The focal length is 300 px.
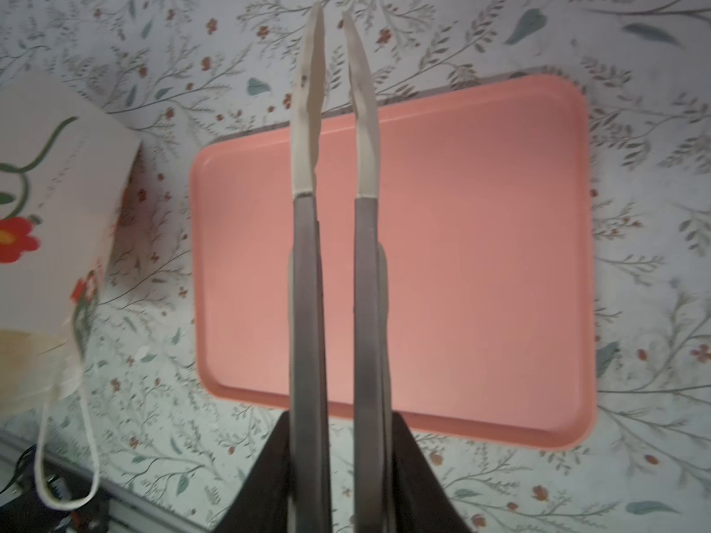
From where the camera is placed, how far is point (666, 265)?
0.731ft

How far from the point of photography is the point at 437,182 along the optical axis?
0.264 meters

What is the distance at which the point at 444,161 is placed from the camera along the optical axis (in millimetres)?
262

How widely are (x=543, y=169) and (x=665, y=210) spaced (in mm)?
83

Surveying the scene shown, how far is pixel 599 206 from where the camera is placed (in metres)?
0.233

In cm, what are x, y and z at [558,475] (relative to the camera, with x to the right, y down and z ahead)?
(16.1, 15.6, 24.9)

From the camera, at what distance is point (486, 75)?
253 mm

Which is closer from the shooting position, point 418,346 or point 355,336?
point 355,336

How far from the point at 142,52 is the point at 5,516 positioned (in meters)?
0.597

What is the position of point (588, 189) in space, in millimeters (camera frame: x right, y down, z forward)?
(171, -53, 227)

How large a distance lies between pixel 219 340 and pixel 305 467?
1.022 ft

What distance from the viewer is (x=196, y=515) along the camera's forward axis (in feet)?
1.206

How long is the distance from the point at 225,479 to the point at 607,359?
1.318 ft

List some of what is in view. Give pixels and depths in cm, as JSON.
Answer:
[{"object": "pink tray", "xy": [473, 253], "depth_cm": 25.8}]

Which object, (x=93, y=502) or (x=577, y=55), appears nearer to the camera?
(x=577, y=55)

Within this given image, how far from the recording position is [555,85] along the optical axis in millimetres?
229

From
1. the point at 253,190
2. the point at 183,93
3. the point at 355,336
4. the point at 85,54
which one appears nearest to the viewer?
the point at 355,336

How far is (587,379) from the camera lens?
23.5 cm
